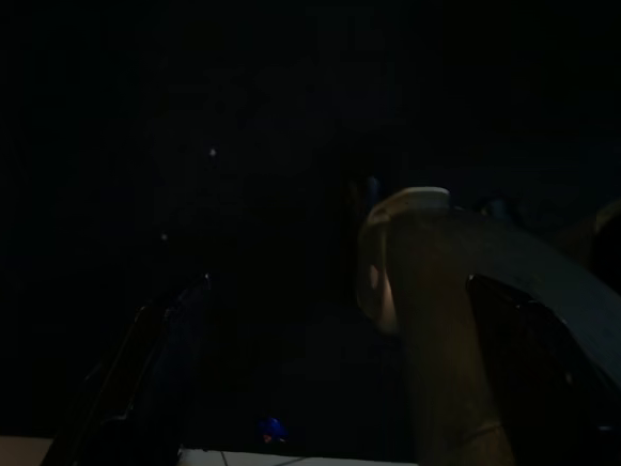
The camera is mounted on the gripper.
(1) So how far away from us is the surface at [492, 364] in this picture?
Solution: 101 millimeters
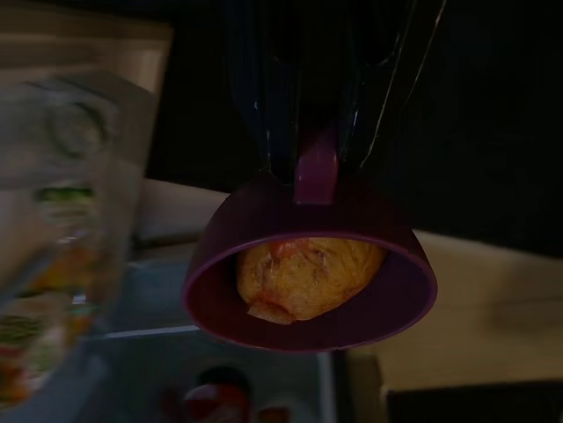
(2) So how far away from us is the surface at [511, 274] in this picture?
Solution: 880 millimeters
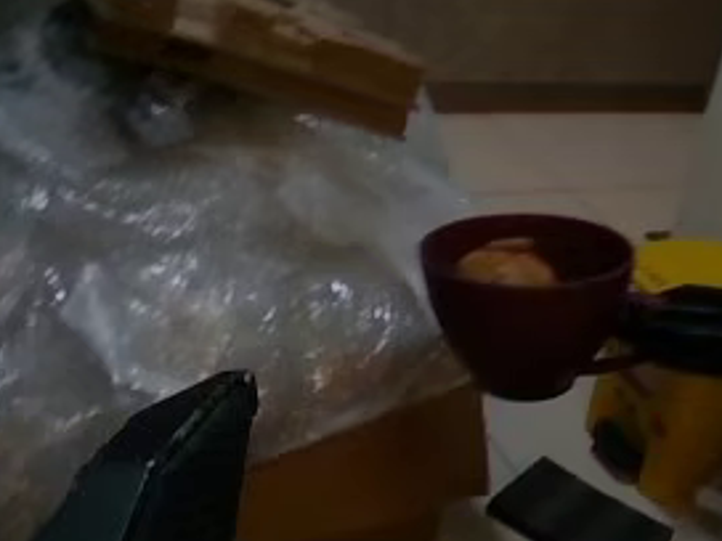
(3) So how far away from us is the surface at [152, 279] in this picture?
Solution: 951 millimeters
